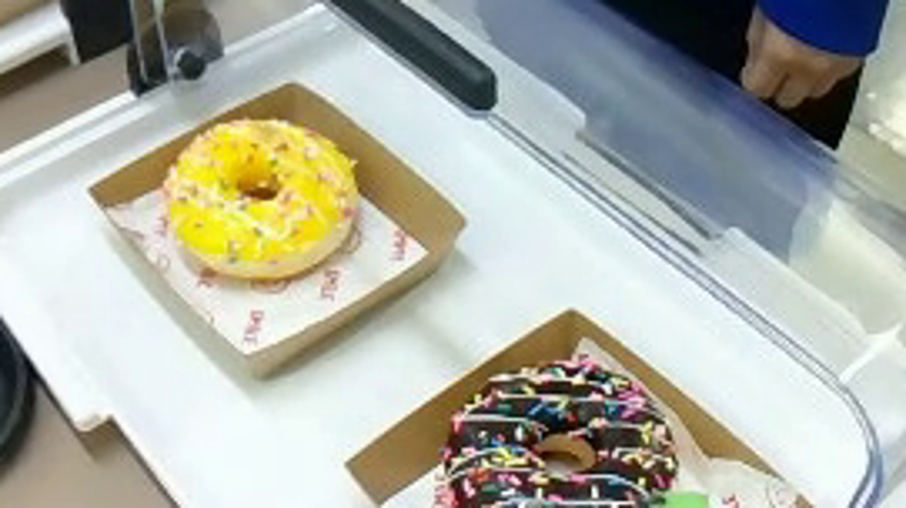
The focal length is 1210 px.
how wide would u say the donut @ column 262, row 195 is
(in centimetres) 9.1 centimetres
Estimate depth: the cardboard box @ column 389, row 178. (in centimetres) 60.4 centimetres
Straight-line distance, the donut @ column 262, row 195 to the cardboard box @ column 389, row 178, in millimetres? 64 millimetres
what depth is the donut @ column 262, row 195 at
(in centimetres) 59.6 centimetres
